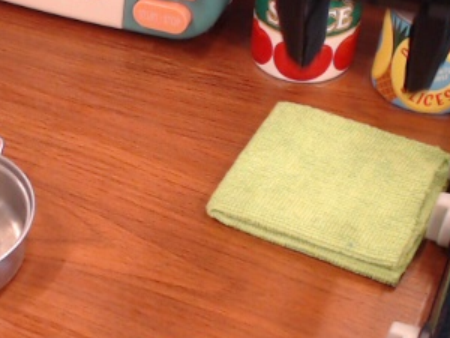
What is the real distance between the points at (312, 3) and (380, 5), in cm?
3.3
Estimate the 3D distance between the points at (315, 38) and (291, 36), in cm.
1.7
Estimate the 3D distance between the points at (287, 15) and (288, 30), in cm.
0.9
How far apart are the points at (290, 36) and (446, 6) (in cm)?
7.6
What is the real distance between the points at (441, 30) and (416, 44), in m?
0.01
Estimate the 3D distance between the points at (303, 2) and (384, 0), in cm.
3.6
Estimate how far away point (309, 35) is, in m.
0.44
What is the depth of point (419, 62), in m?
0.41
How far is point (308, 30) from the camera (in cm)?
43.6
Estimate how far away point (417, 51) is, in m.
0.40
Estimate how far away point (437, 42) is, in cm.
39.4
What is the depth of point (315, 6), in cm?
43.4
